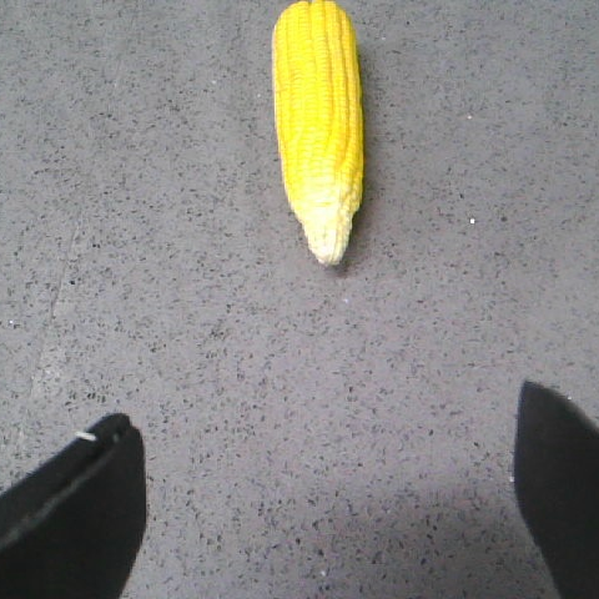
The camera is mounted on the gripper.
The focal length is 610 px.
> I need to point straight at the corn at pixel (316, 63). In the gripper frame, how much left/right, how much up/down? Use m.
left 0.008, up 0.066
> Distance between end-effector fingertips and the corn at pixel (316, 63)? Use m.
0.275
